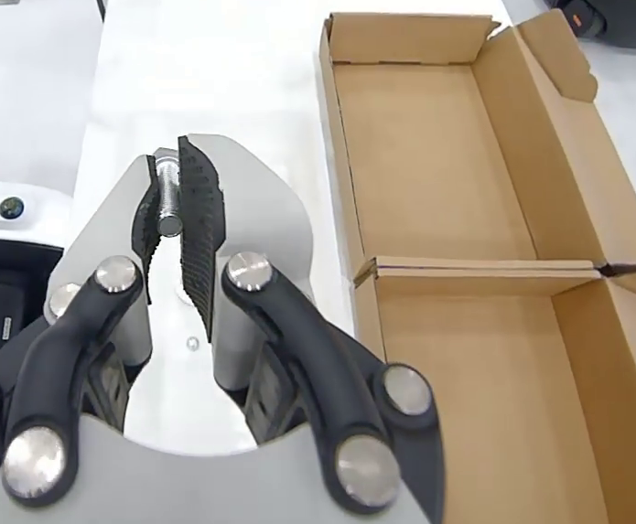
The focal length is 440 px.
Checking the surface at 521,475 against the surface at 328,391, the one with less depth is the surface at 328,391.
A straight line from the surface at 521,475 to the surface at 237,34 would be 57.4 cm long.
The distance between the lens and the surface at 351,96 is 55.5 cm.
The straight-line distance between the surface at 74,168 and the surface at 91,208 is 81.3 cm.
